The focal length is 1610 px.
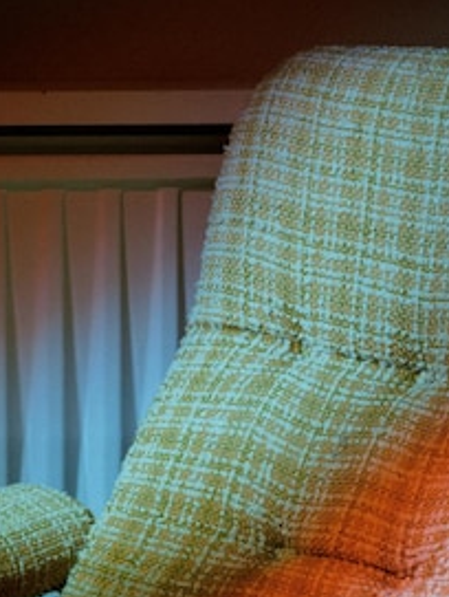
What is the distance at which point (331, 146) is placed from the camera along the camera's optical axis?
5.37ft

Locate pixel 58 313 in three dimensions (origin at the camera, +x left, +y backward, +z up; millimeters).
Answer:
(215, -2091, -20)

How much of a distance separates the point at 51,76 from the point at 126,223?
241 millimetres

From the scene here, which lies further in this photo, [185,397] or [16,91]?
[16,91]

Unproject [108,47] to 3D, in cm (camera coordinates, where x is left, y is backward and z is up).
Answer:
(15, -214, 33)

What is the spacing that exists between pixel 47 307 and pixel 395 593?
0.78 meters

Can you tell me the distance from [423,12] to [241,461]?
0.77m

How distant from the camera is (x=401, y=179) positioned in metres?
1.59

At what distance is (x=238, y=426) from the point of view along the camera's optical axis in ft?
5.29

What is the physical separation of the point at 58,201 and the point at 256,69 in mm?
323

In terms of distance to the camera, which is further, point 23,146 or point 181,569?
point 23,146

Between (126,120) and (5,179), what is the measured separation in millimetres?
181

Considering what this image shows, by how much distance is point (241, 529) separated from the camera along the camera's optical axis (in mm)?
1579

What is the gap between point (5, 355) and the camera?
210cm

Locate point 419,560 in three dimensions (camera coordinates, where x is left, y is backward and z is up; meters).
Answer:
(-0.18, -1.46, -0.24)

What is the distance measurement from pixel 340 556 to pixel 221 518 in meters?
0.13

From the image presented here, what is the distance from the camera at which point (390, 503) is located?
1.51 metres

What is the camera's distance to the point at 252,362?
1.65 metres

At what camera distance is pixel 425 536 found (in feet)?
4.82
